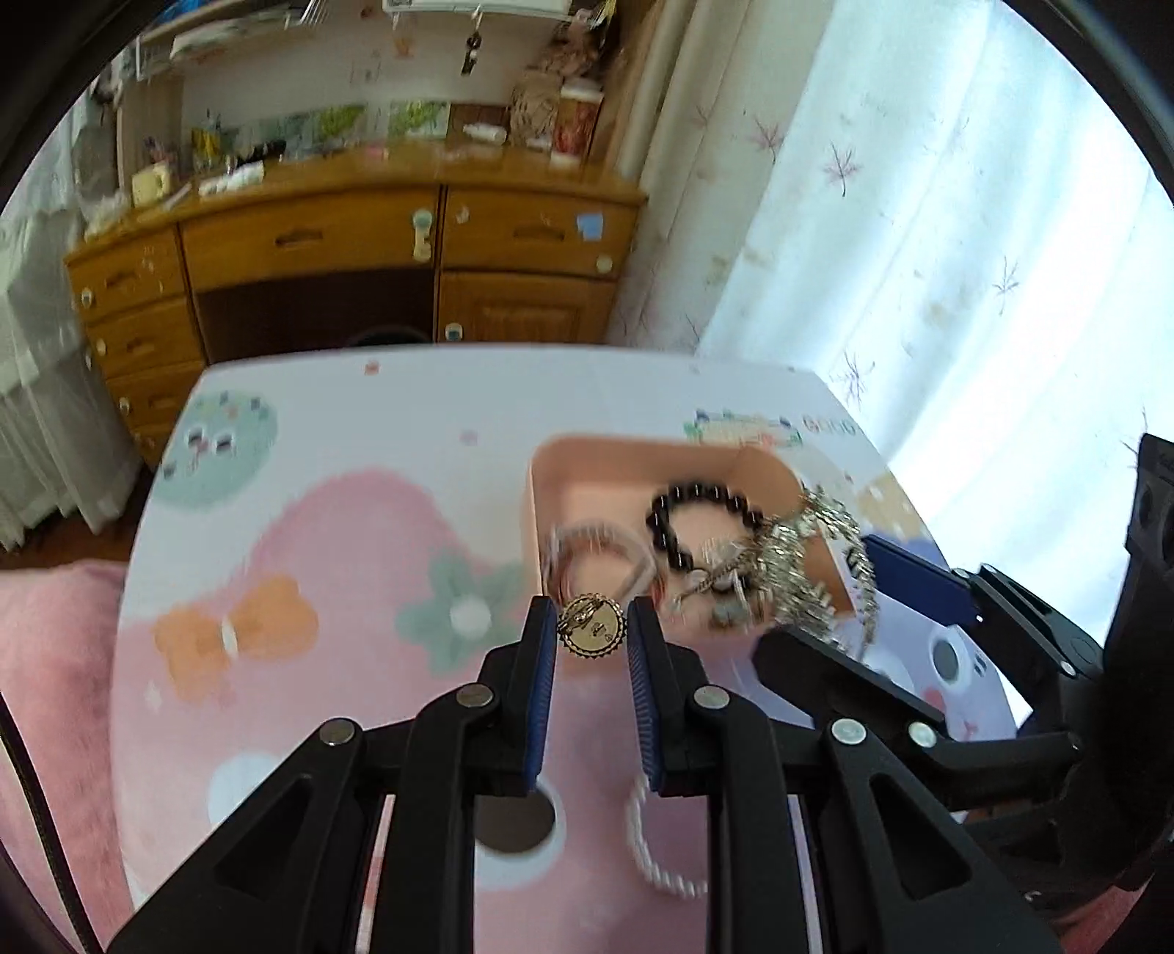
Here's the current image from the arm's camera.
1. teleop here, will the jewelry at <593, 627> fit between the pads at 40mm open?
yep
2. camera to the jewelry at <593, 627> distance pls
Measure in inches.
5.1in
